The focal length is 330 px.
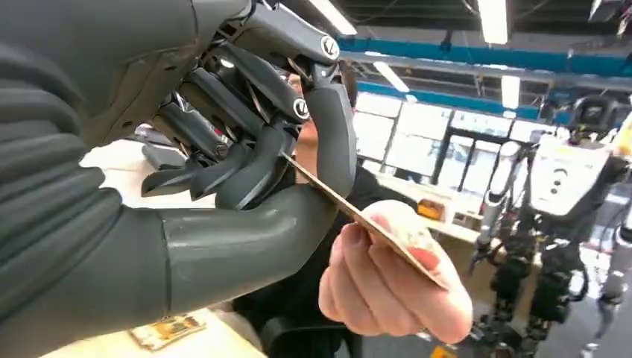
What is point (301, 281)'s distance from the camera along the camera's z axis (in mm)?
704

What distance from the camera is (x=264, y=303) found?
28.01 inches

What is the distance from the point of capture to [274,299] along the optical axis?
0.709m

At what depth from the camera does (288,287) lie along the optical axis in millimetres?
706

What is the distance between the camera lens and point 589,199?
4.841 ft
